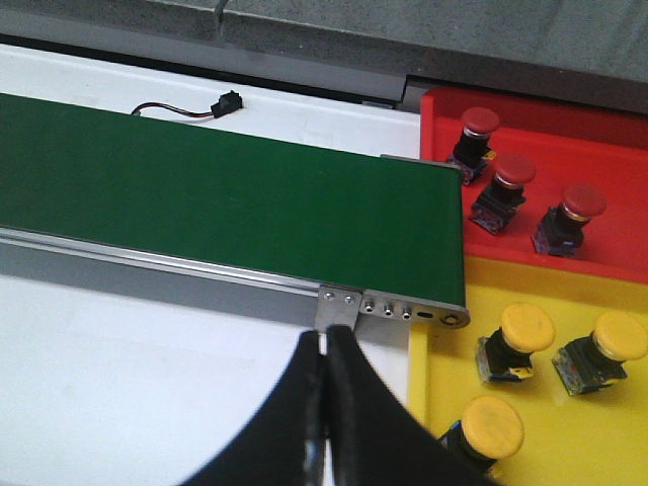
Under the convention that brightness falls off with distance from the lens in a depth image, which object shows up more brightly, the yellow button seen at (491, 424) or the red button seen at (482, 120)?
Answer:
the yellow button
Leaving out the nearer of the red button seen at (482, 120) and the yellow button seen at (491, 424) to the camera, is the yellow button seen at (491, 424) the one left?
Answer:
no
